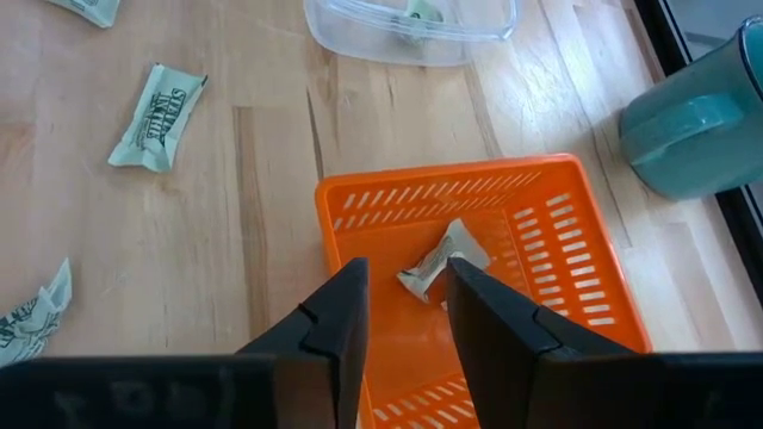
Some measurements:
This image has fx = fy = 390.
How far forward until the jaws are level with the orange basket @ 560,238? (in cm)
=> Around 11.1 cm.
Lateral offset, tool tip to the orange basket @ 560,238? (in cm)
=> 9.4 cm to the right.
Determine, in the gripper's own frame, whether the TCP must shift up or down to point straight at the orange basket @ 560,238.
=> Down.
